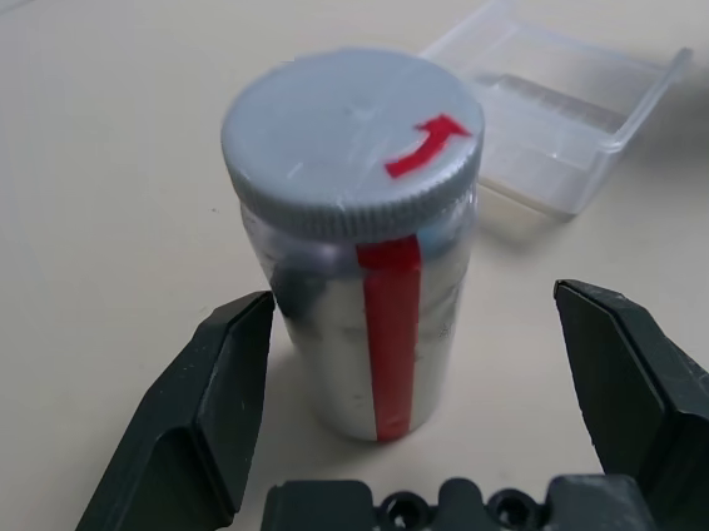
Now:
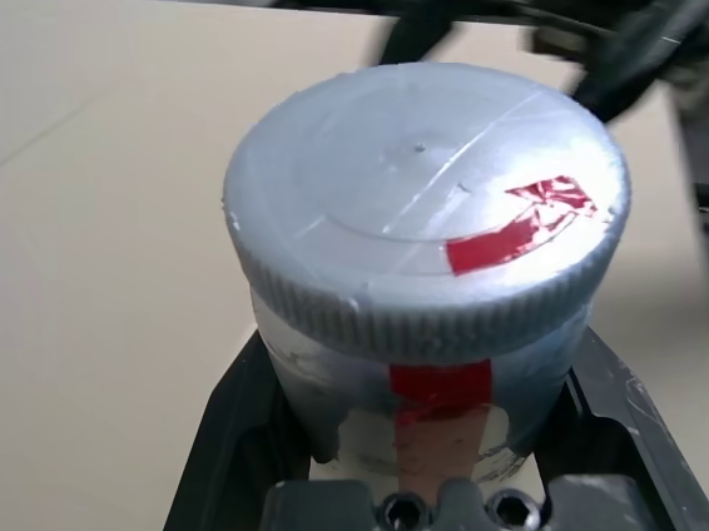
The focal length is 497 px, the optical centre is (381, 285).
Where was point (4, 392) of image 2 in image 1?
[229, 77]
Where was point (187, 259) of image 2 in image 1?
[394, 22]
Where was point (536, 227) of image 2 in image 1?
moved
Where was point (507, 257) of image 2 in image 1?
moved
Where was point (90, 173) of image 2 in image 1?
out of view
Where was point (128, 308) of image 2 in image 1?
[337, 45]
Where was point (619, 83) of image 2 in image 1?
moved
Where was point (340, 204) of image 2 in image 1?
moved
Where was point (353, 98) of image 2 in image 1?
moved
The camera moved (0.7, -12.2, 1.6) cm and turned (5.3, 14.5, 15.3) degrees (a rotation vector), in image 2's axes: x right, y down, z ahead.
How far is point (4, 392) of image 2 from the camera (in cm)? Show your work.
Same point in image 1: (229, 77)
Lens distortion: small
With the camera's turn undone = (229, 77) rotated by (-5.3, -14.5, -15.3) degrees = (34, 174)
Shift in y = 174 - 392 = -218 px
Pixels from centre = 174 - 285 = -111 px
Depth = (focal length × move down - pixels from centre × move ahead) / shift = (497 × (-12.2) - (-111) × 1.6) / (-218) = (-6063.4 - (-177.6)) / (-218) = -5885.8 / (-218) = 27.0 cm
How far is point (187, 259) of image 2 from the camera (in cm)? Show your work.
Same point in image 1: (394, 22)
Lens distortion: small
With the camera's turn undone = (394, 22) rotated by (-5.3, -14.5, -15.3) degrees = (205, 91)
Shift in y = 91 - 259 = -168 px
Pixels from centre = 91 - 285 = -194 px
Depth = (focal length × move down - pixels from centre × move ahead) / shift = (497 × (-12.2) - (-194) × 1.6) / (-168) = (-6063.4 - (-310.4)) / (-168) = -5753 / (-168) = 34.2 cm
